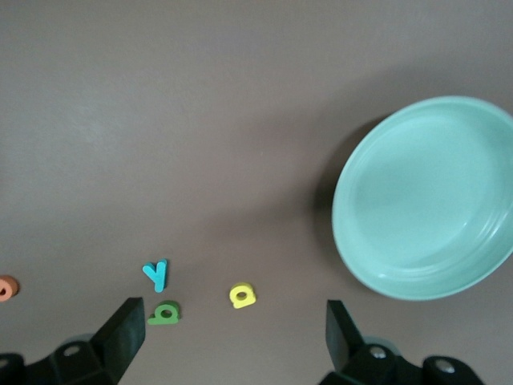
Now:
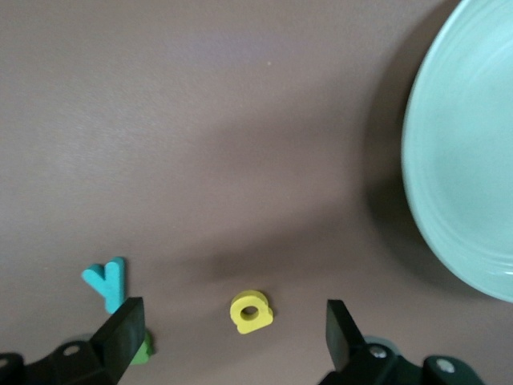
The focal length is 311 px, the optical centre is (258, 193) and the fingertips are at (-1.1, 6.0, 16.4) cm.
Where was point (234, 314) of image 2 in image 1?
[232, 296]
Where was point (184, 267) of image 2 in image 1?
[203, 266]
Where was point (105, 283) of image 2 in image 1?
[156, 274]
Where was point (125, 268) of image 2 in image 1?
[168, 265]
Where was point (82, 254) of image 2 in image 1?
[142, 255]
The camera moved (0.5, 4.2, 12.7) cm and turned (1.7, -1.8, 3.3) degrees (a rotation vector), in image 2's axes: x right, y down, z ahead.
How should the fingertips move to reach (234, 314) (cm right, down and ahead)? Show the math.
In image 1: (232, 296)
Lens distortion: small
Without the rotation = (232, 296) rotated by (-1.7, 1.8, -3.3) degrees = (248, 307)
Parallax in x = 248 - 234 = 14 px
Pixels from centre = 248 - 258 = -10 px
Depth = (focal length * move right - pixels from centre * move ahead) / parallax = (311 * 0.5 - (-10) * 12.7) / 14 = (155.5 - (-127)) / 14 = 282.5 / 14 = 20.2 cm
Right of the camera = (x - centre x) * depth / focal length = (234 - 258) * 20.2 / 311 = -1.6 cm
Down from the camera = (y - centre y) * depth / focal length = (314 - 193) * 20.2 / 311 = 7.9 cm
From the fingertips = (right, down, depth) - fingertips = (-1.6, 7.9, 20.2) - (-1.1, 6.0, 16.4) = (-0.5, 1.9, 3.8) cm
Between the fingers? no
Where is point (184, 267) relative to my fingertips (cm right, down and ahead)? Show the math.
In image 1: (203, 266)
Lens distortion: small
Without the rotation = (203, 266) rotated by (-1.7, 1.8, -3.3) degrees = (217, 278)
Parallax in x = 217 - 184 = 33 px
Pixels from centre = 217 - 258 = -41 px
Depth = (focal length * move right - pixels from centre * move ahead) / parallax = (311 * 0.5 - (-41) * 12.7) / 33 = (155.5 - (-520.7)) / 33 = 676.2 / 33 = 20.5 cm
Right of the camera = (x - centre x) * depth / focal length = (184 - 258) * 20.5 / 311 = -4.9 cm
Down from the camera = (y - centre y) * depth / focal length = (267 - 193) * 20.5 / 311 = 4.9 cm
From the fingertips = (right, down, depth) - fingertips = (-4.9, 4.9, 20.5) - (-1.1, 6.0, 16.4) = (-3.8, -1.1, 4.1) cm
Between the fingers? no
